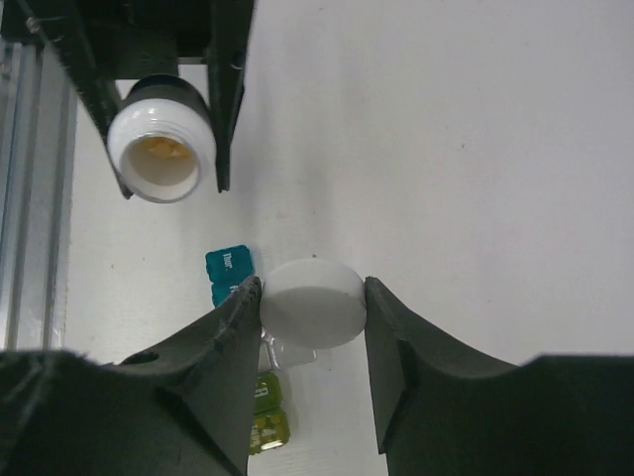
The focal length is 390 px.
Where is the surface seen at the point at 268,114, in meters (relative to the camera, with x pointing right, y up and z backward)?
(-0.053, 0.136, -0.415)

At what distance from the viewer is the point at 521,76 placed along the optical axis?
17.94 inches

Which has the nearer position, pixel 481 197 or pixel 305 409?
pixel 305 409

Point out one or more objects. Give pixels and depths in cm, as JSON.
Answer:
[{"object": "strip", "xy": [230, 273], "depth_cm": 34.4}, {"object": "white cap", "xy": [313, 302], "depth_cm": 13.0}]

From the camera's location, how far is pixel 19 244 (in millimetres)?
362

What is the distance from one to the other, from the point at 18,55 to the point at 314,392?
0.47m

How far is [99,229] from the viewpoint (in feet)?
1.21

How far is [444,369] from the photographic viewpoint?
6.4 centimetres

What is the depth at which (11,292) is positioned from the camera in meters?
0.35

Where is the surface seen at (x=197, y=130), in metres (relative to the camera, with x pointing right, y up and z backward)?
(-0.058, 0.053, -0.183)

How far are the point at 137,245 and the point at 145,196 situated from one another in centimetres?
20.8

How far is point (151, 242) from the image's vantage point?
1.212ft

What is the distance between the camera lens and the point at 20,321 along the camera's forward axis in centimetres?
34.5

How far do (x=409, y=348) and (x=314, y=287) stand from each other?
0.05 meters

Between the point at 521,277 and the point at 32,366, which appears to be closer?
the point at 32,366

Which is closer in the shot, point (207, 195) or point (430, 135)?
point (207, 195)

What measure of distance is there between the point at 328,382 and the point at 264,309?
24.0cm

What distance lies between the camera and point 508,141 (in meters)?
0.43
